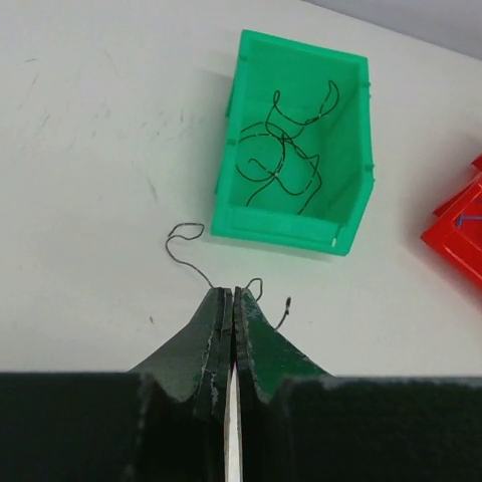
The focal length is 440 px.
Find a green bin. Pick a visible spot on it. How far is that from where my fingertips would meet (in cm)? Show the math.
Where the fingertips would meet: at (234, 299), depth: about 14.9 cm
Green bin: at (296, 178), depth: about 42.9 cm
Ahead = object depth - fingertip depth = 42.9 - 14.9 = 28.0 cm
Right of the fingertips: about 5.8 cm
Down from the fingertips: about -8.5 cm
Distance = sqrt(ahead^2 + right^2 + down^2) = sqrt(28.0^2 + 5.8^2 + (-8.5)^2) = 29.8 cm
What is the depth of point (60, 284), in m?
0.35
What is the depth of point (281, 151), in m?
0.44
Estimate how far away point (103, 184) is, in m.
0.40
